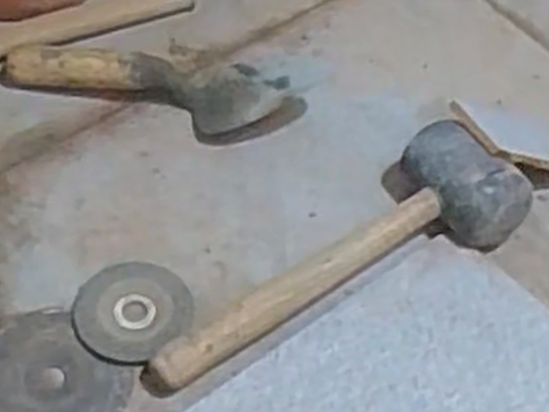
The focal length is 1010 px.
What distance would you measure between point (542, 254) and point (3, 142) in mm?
408

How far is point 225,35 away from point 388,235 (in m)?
0.258

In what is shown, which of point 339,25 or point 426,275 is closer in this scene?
point 426,275

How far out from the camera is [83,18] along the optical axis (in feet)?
2.742

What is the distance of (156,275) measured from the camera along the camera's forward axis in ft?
2.259

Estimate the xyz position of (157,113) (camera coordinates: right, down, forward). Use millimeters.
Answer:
(-91, -73, 791)

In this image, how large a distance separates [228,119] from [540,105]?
0.825 feet

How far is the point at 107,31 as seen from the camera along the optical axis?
2.750 feet

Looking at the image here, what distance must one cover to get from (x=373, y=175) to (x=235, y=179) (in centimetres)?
10.3

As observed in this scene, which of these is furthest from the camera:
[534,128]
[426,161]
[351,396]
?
[534,128]

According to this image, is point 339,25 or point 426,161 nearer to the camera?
point 426,161

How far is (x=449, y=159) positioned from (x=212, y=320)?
0.200 meters

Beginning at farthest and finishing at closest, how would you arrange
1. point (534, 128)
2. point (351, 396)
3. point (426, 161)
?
point (534, 128)
point (426, 161)
point (351, 396)

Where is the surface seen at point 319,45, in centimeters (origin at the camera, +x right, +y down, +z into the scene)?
(3.7, -13.4, 84.5)

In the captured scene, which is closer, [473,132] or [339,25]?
[473,132]

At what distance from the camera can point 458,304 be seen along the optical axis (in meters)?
0.683

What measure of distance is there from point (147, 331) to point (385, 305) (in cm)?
16.0

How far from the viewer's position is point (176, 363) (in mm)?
634

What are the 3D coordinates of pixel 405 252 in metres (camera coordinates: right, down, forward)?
(0.091, 0.032, 0.709)

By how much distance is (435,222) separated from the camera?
0.709 metres

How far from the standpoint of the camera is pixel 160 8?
0.850 metres

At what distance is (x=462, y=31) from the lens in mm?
860

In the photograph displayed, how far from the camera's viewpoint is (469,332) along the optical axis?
668 millimetres
